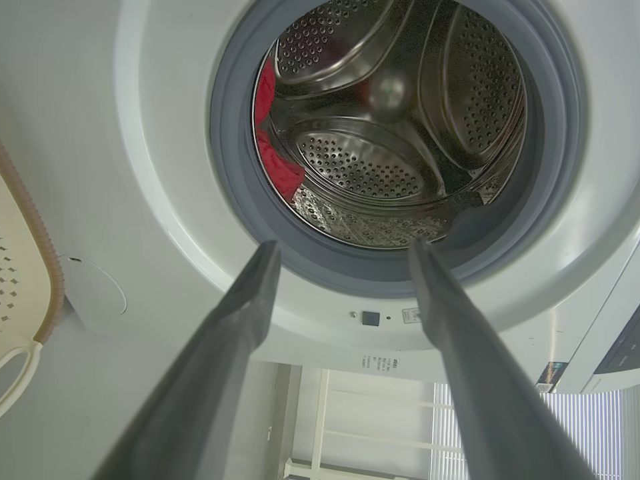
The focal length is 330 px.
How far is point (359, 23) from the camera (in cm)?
58.9
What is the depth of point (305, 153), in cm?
73.4
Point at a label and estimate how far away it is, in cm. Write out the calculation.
Position in the image: (377, 364)
Edge pixels: (361, 361), (397, 366)
Size in pixels = √((397 - 361)² + (366 - 361)²) = 36 px
Real size ≈ 5.0 cm
Distance = focal length · real size / size in pixels = 330 · 5.0 / 36 = 45.8 cm
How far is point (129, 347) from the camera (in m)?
0.652
